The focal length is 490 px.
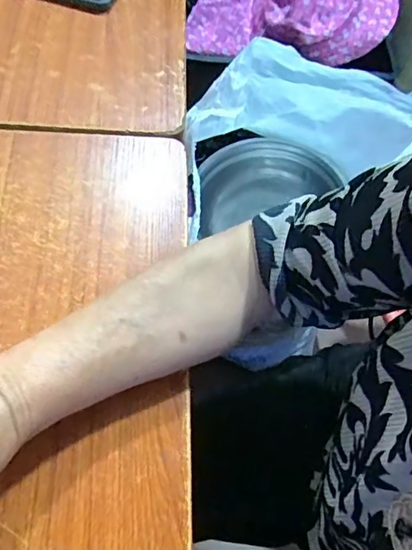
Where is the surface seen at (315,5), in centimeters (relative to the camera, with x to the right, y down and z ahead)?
(23.7, -58.2, 107.9)

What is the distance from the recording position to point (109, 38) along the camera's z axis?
52.4 cm

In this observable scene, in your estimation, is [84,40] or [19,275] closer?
[19,275]

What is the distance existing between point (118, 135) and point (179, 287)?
7.64 inches

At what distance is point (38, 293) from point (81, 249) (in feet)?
0.164

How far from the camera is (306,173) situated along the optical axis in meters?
0.645

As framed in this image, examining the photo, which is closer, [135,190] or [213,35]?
[135,190]

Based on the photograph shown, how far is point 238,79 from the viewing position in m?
0.506

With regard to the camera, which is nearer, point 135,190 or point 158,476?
point 158,476

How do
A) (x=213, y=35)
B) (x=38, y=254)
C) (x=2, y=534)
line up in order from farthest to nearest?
(x=213, y=35), (x=38, y=254), (x=2, y=534)

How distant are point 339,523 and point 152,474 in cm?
12.9

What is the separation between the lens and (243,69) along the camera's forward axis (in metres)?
0.507

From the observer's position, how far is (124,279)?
0.397 meters

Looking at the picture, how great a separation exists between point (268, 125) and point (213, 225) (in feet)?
0.505

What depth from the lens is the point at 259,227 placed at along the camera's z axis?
0.354m

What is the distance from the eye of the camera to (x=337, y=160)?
0.631 meters

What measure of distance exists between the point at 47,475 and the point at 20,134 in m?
0.298

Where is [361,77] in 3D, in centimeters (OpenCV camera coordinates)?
(17.1, -21.8, 55.2)

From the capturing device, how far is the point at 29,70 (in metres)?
0.485

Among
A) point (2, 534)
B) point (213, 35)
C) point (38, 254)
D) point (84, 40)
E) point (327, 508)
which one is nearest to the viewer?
point (2, 534)

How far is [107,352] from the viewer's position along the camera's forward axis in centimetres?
31.3

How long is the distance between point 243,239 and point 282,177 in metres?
0.332

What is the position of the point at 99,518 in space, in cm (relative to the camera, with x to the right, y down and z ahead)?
(-6.9, 15.7, 31.7)
